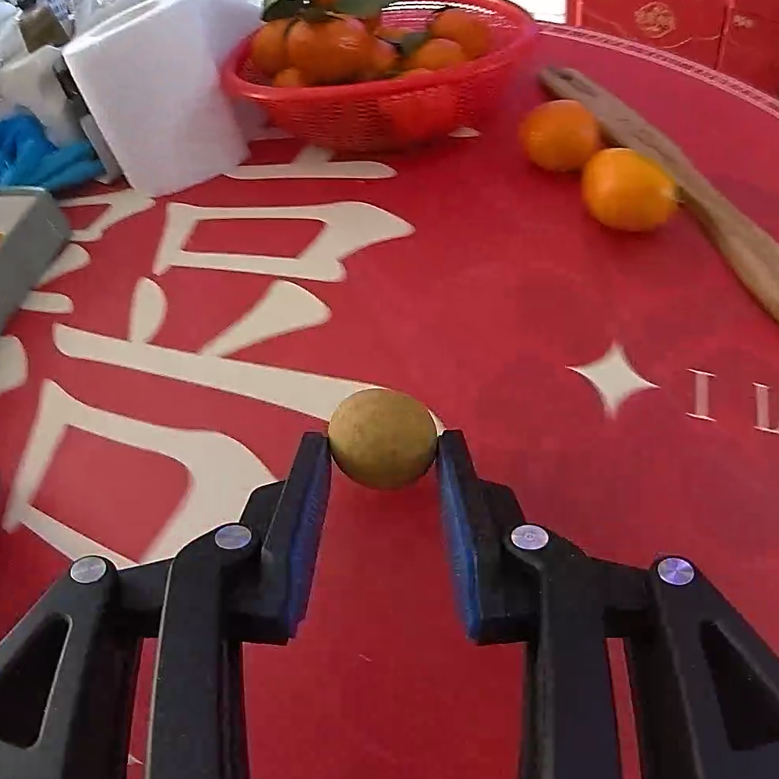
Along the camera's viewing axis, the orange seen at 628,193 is 16 centimetres out.
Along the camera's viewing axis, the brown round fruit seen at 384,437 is 11 centimetres out.
